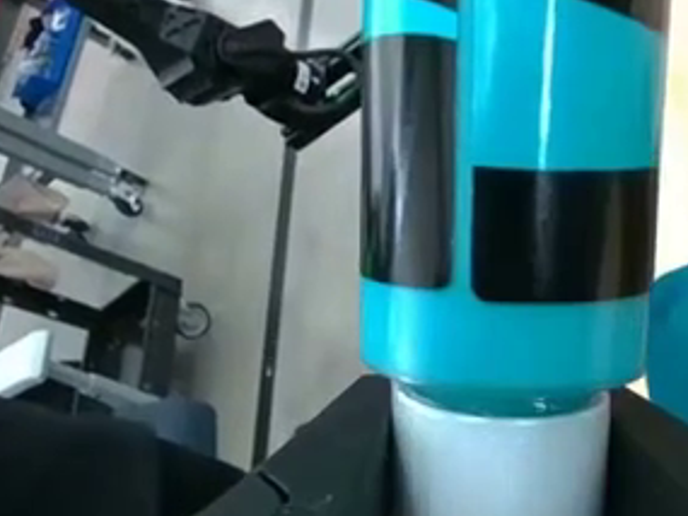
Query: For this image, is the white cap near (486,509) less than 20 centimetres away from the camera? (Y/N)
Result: Y
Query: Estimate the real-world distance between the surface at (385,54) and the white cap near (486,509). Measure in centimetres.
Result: around 5 centimetres
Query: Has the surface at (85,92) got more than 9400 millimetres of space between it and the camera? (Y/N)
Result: N
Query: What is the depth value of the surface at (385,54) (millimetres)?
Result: around 84 millimetres
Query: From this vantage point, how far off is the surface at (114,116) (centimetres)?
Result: around 440 centimetres
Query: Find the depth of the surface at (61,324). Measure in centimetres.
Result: around 282 centimetres
